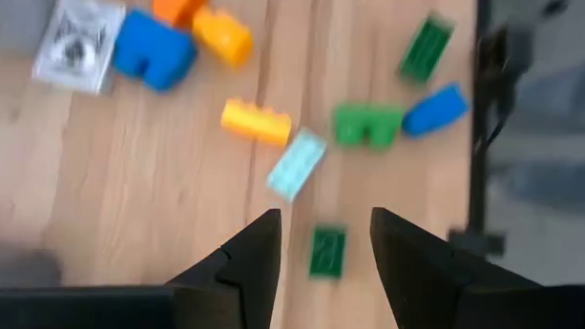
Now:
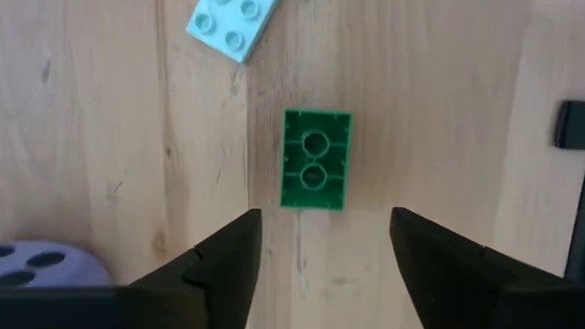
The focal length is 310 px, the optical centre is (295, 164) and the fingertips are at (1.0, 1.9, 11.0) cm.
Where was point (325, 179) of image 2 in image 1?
[332, 262]
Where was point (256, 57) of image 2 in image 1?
[298, 199]
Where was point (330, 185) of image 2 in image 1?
[335, 266]
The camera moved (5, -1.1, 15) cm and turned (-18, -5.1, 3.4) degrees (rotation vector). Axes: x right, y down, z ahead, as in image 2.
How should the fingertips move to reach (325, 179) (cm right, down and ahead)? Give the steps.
In image 1: (332, 262)
Lens distortion: small
Corrected for the turn = (332, 262) rotated by (18, 5.1, -3.4) degrees = (361, 159)
Disparity in x = 361 − 325 = 36 px
Pixels from centre = 361 − 295 = 66 px
Depth = (focal length × move right − pixels from centre × move ahead) ÷ disparity = (310 × 5 − 66 × 15) ÷ 36 = (1550 − 990) ÷ 36 = 560 ÷ 36 = 15.6 cm
Right of the camera = (x − centre x) × depth ÷ focal length = (325 − 295) × 15.6 ÷ 310 = 1.5 cm
Down from the camera = (y − centre y) × depth ÷ focal length = (179 − 164) × 15.6 ÷ 310 = 0.8 cm
From the fingertips = (right, down, depth) − fingertips = (1.5, 0.8, 15.6) − (1.0, 1.9, 11.0) = (0.5, -1.1, 4.6) cm
If I closed now, would that point be between the fingertips? no
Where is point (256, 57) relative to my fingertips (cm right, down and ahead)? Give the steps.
In image 1: (298, 199)
Lens distortion: small
Corrected for the turn = (298, 199) rotated by (18, 5.1, -3.4) degrees = (325, 99)
Disparity in x = 325 − 256 = 69 px
Pixels from centre = 325 − 295 = 30 px
Depth = (focal length × move right − pixels from centre × move ahead) ÷ disparity = (310 × 5 − 30 × 15) ÷ 69 = (1550 − 450) ÷ 69 = 1100 ÷ 69 = 15.9 cm
Right of the camera = (x − centre x) × depth ÷ focal length = (256 − 295) × 15.9 ÷ 310 = -2.0 cm
Down from the camera = (y − centre y) × depth ÷ focal length = (57 − 164) × 15.9 ÷ 310 = -5.5 cm
From the fingertips = (right, down, depth) − fingertips = (-2.0, -5.5, 15.9) − (1.0, 1.9, 11.0) = (-3.0, -7.4, 4.9) cm
If I closed now, would that point be between the fingertips? no
